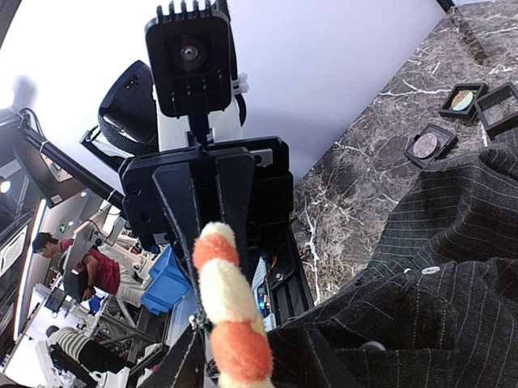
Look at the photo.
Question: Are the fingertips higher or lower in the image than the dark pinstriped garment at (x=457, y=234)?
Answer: In the image, the fingertips appear lower than the dark pinstriped garment at (x=457, y=234).

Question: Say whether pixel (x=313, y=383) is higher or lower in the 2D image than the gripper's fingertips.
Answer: In the 2D image, pixel (x=313, y=383) appears lower than the gripper's fingertips.

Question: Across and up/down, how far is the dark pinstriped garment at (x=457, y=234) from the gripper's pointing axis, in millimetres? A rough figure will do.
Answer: The sideways and vertical offset from the gripper's axis to the dark pinstriped garment at (x=457, y=234) is 176 mm right and 26 mm down.

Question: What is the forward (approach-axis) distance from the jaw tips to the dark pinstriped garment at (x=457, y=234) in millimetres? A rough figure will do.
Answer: The dark pinstriped garment at (x=457, y=234) is 96 mm ahead.

